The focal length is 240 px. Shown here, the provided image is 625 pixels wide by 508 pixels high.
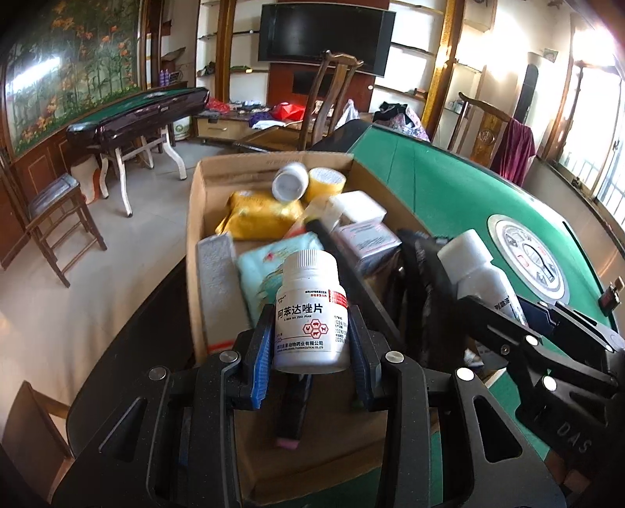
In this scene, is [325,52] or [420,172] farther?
[325,52]

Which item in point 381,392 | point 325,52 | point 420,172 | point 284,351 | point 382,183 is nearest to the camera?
point 381,392

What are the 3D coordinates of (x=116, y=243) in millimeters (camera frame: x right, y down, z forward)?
(-1234, -81, 1169)

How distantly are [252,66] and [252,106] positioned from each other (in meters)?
0.499

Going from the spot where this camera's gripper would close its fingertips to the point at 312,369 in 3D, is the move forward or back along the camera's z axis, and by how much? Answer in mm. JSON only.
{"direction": "back", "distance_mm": 37}

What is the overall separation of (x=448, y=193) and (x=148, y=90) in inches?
128.05

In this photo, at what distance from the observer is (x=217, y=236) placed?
17.1 centimetres

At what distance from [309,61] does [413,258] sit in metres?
2.399

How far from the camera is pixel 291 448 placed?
100 mm

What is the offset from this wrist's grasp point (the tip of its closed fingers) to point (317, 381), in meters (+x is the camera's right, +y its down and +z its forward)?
(0.005, 0.045, 0.009)

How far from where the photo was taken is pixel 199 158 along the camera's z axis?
6.647 ft

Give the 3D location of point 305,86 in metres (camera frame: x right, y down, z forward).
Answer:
(-0.039, -1.699, 1.977)

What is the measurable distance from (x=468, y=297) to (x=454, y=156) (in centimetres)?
68.3

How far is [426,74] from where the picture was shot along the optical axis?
151.8 centimetres

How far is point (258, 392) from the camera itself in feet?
0.230

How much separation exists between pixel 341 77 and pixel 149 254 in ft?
4.498

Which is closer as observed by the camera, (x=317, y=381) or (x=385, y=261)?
(x=317, y=381)

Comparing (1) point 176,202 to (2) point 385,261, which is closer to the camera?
(2) point 385,261

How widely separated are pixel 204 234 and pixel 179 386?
0.539ft

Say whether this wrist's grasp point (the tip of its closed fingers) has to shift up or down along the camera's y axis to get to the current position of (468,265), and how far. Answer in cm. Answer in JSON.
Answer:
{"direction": "up", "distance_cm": 3.0}

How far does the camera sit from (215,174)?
0.821 ft

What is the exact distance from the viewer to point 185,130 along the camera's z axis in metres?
2.302

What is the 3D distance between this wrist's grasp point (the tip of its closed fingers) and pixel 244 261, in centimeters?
5.7

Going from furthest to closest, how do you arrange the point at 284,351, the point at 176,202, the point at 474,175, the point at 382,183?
the point at 176,202 > the point at 474,175 > the point at 382,183 > the point at 284,351

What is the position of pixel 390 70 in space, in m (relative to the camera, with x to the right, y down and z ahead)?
(0.738, -1.682, 1.611)

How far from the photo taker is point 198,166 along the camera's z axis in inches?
8.98

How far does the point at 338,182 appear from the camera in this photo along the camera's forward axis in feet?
0.803
